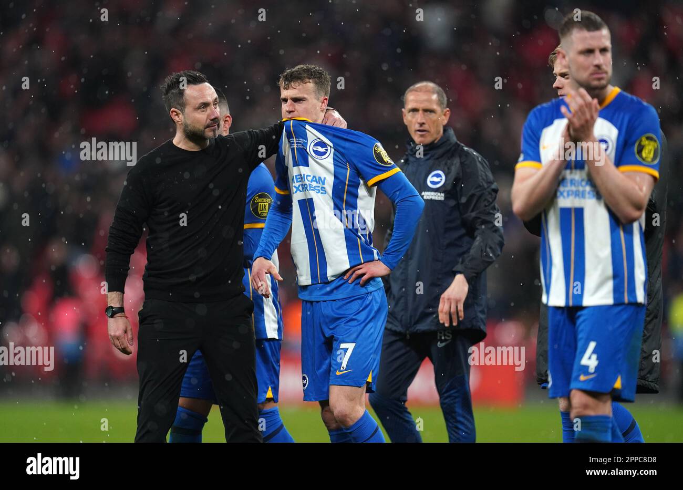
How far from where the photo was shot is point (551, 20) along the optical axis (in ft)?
85.7

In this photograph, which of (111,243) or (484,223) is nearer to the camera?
(111,243)

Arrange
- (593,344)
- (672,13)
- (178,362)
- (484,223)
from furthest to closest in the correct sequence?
(672,13), (484,223), (178,362), (593,344)

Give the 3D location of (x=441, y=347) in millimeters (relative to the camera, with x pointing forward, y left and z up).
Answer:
(10117, -619, -637)

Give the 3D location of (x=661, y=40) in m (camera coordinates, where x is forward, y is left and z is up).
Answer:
(24.73, -4.84, 3.10)

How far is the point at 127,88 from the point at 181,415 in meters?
17.4

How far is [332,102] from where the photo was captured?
25.9 metres

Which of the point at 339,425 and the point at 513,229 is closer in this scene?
the point at 339,425

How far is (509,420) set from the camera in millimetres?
17125

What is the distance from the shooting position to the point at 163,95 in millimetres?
8602

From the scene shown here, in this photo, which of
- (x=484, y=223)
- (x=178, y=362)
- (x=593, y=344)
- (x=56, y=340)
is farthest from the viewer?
(x=56, y=340)

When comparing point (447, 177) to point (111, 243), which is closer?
point (111, 243)

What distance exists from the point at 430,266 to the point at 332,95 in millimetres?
16059

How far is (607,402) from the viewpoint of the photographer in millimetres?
6285

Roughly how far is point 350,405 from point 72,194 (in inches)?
611

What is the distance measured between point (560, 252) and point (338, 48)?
20.9m

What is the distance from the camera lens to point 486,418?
17703 mm

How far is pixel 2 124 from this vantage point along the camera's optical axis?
25.9 m

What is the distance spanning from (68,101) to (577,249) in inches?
774

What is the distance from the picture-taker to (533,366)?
21.0m

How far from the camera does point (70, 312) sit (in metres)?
20.9

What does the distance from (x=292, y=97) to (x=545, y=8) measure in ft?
59.0

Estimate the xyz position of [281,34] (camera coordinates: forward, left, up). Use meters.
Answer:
(27.08, 1.00, 3.49)
